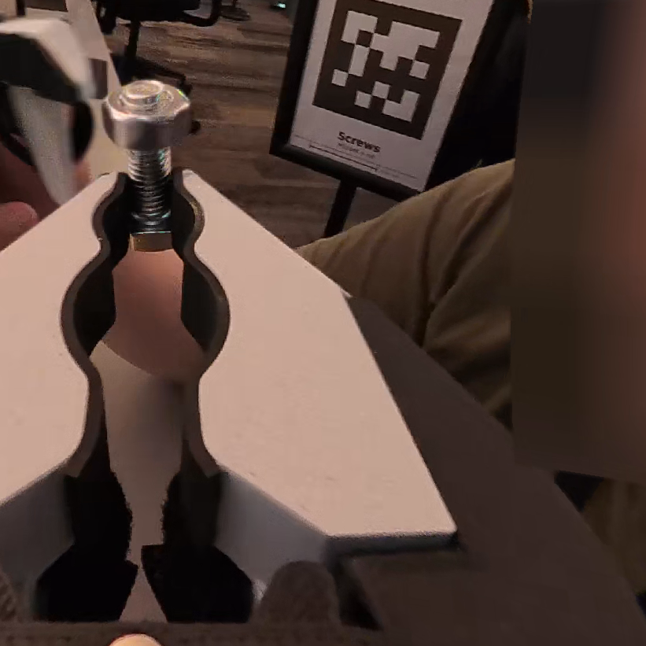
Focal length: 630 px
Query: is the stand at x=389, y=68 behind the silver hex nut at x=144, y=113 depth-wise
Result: Yes
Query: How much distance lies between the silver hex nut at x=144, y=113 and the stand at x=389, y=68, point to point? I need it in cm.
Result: 74.3 centimetres
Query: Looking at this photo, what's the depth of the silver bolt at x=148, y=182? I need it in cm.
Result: 12.6 centimetres
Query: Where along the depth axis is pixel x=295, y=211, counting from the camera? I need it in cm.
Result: 223.7 centimetres
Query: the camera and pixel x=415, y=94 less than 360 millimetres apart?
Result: No
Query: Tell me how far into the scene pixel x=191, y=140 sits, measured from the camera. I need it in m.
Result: 2.436 metres
